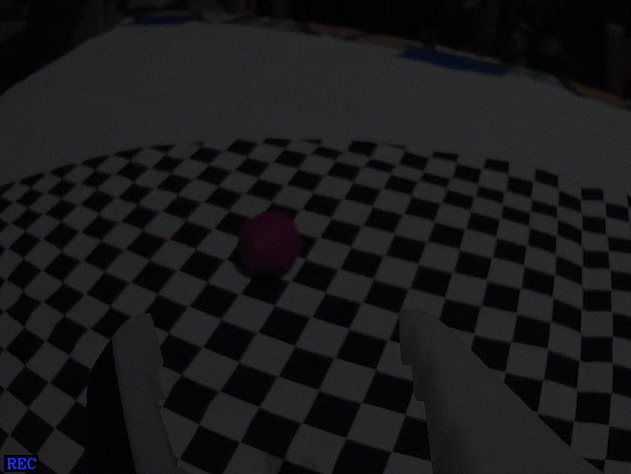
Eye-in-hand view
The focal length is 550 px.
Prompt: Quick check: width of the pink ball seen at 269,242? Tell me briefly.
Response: The breadth of the pink ball seen at 269,242 is about 1.3 in.

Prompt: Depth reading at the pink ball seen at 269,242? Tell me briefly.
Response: The range from the camera to the pink ball seen at 269,242 is 10.7 in.

